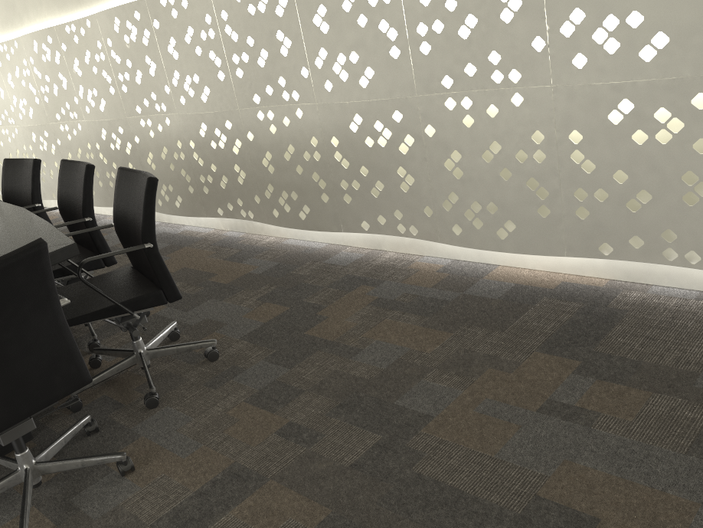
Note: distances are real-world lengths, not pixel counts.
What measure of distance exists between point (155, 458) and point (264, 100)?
200 centimetres

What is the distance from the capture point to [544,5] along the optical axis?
2.30m

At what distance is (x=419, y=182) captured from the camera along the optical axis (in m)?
2.96

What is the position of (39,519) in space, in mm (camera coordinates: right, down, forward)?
(-875, 717, 1893)

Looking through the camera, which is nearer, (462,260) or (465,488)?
(465,488)

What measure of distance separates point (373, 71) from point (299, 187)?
78cm

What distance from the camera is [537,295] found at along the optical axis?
102 inches

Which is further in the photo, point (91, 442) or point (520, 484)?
point (91, 442)

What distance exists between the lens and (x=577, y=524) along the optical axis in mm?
1520

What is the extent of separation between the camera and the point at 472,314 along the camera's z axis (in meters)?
2.56

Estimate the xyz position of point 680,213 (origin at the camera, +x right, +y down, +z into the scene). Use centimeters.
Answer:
(109, -17, 227)

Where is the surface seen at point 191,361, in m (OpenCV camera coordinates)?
(-0.63, 0.38, 2.64)

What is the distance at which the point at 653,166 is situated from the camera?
2260 millimetres

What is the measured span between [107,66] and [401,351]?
3.03m

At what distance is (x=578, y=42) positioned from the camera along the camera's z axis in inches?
89.0

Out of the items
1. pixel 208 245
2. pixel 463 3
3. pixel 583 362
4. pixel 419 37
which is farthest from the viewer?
pixel 208 245

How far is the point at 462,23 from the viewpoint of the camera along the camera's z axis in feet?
8.31

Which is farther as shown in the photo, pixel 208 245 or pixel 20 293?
pixel 208 245

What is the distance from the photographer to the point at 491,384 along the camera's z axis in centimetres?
210

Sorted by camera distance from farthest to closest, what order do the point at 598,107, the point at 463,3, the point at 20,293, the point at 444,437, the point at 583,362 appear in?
the point at 463,3
the point at 598,107
the point at 583,362
the point at 444,437
the point at 20,293

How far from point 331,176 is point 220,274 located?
776 millimetres

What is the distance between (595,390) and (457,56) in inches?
53.4

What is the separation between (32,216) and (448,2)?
69.9 inches
